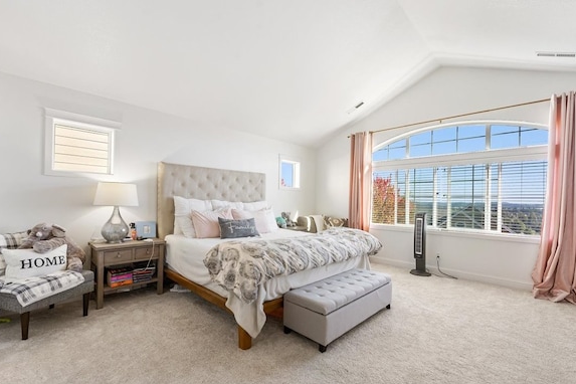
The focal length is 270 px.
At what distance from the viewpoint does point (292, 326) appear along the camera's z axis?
2.25 metres

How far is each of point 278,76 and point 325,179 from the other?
9.26 ft

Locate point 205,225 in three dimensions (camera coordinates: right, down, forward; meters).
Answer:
(-1.07, 0.44, 3.43)

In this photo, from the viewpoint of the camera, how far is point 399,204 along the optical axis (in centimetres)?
493

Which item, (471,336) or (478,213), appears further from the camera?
(478,213)

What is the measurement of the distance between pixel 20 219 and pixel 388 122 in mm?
5406

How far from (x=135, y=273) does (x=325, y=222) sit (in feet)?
11.5

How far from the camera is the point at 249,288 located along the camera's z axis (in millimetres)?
1991

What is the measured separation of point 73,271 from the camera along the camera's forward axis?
2.51m

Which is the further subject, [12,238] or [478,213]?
[478,213]

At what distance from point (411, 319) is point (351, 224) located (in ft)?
8.80

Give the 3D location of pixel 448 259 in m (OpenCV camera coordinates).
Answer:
(2.60, 1.10, 4.24)

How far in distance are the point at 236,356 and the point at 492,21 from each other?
4.01 m

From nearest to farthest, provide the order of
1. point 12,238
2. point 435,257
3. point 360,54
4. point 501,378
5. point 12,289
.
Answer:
point 501,378 < point 12,289 < point 12,238 < point 360,54 < point 435,257

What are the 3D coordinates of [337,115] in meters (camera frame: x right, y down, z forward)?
(0.92, -1.43, 4.96)

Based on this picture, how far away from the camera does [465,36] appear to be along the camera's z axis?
3.27 m

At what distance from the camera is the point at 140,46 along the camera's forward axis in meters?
2.73

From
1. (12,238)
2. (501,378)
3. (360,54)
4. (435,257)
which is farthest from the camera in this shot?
(435,257)

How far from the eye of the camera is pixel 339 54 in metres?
3.50

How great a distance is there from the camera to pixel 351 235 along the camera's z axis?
3195 mm

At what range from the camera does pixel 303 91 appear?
4.08 meters

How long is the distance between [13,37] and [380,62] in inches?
160

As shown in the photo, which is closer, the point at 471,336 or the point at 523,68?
the point at 471,336
